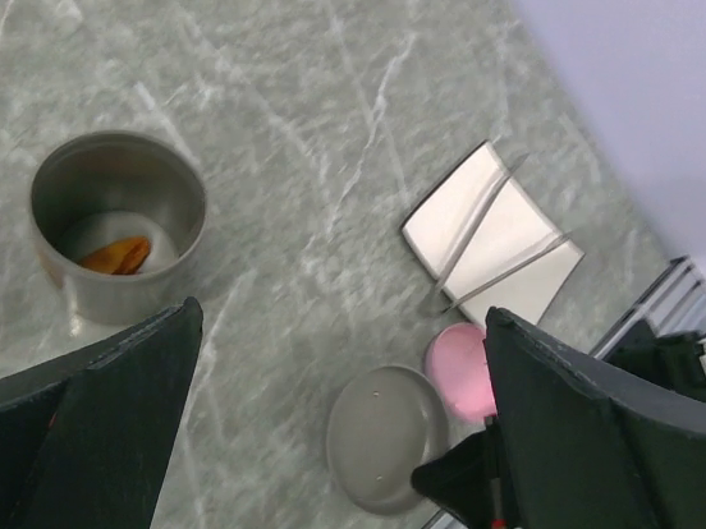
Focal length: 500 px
does the point at x=540, y=169 sit closer to the lens than the point at x=40, y=99 does -> no
Out of the point at x=241, y=445 and the point at x=271, y=15, which one is the farther away? Tell me briefly. -> the point at x=271, y=15
Estimate how far from the lens the point at x=349, y=132 is. (in centimetres) Round it. Tell me briefly. -> It's roughly 61 centimeters from the lens.
